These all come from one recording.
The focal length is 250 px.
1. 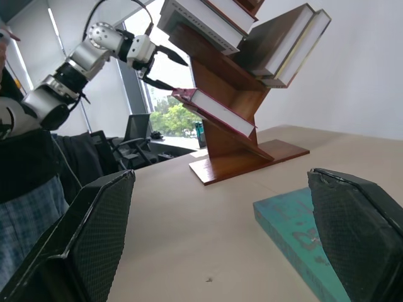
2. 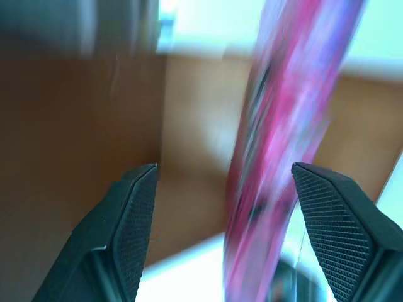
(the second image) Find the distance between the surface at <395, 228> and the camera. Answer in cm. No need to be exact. approximately 6 cm
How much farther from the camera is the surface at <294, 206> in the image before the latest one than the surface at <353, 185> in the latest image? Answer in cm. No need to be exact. 27 cm
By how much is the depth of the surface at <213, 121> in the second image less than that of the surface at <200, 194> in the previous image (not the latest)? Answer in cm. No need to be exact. 24 cm
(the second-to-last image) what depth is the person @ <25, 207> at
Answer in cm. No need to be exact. approximately 71 cm
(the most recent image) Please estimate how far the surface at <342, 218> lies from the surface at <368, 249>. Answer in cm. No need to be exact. approximately 1 cm
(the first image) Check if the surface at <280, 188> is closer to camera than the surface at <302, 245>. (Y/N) N
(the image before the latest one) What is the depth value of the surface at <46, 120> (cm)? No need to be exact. approximately 49 cm
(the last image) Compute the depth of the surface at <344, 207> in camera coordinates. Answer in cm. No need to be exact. approximately 7 cm
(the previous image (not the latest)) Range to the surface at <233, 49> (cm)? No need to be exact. approximately 47 cm
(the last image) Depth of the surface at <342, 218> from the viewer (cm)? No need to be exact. approximately 7 cm
